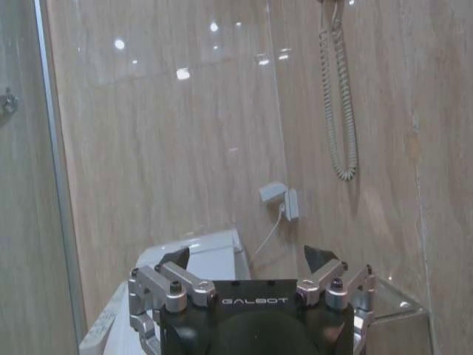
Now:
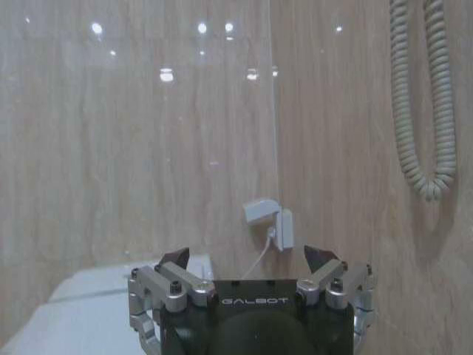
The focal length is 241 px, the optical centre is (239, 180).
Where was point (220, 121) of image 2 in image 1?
[237, 125]
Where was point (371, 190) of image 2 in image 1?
[330, 175]
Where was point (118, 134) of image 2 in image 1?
[161, 147]
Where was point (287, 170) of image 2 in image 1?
[291, 158]
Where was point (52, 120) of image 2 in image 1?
[114, 143]
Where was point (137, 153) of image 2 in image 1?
[176, 159]
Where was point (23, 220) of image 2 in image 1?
[103, 218]
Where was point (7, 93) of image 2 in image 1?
[83, 129]
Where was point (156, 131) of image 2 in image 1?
[189, 140]
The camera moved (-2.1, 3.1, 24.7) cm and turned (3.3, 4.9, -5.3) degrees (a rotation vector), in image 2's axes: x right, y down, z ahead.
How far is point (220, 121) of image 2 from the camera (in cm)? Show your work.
In image 1: (237, 125)
Lens distortion: small, but non-square pixels can throw off triangulation
Depth by eye ≈ 91.1 cm
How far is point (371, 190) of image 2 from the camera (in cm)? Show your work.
In image 1: (330, 175)
Lens distortion: small
Corrected for the turn = (330, 175) rotated by (-3.3, -4.9, 5.3) degrees = (307, 196)
Shift in x = 307 − 371 = -64 px
Pixels from centre = 307 − 239 = 68 px
Depth = (focal length × move right − pixels from centre × move ahead) / shift = (241 × (-2.1) − 68 × 24.7) / (-64) = (-506.1 − 1679.6) / (-64) = -2185.7 / (-64) = 34.2 cm
